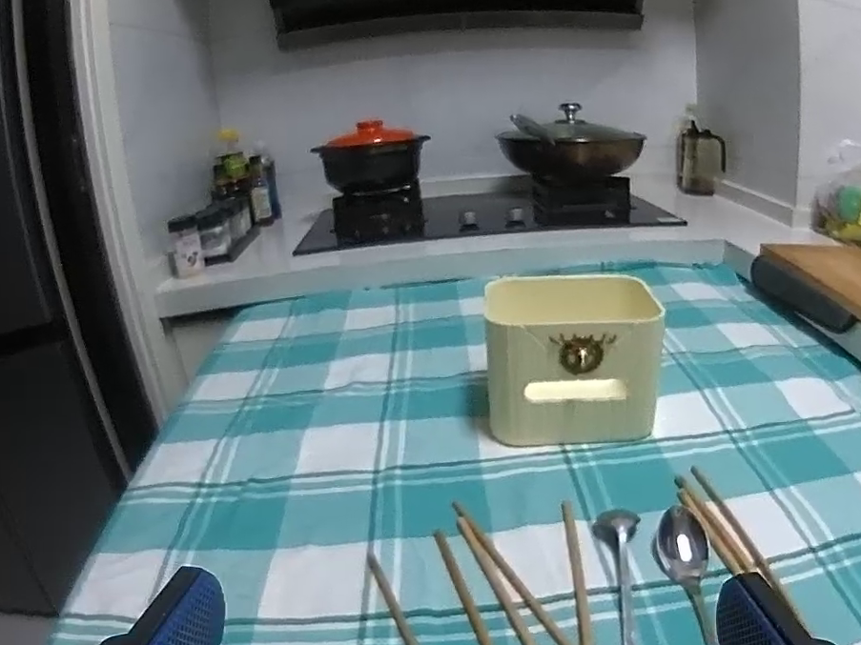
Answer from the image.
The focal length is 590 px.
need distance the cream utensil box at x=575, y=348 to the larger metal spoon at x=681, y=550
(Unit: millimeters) approximately 195 millimeters
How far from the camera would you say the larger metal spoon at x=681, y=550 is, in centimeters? approximately 39.6 centimeters
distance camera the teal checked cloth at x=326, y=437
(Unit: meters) approximately 0.588 meters
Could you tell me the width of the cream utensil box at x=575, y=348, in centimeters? approximately 15.6 centimeters
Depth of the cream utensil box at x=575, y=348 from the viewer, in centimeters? approximately 49.9 centimeters
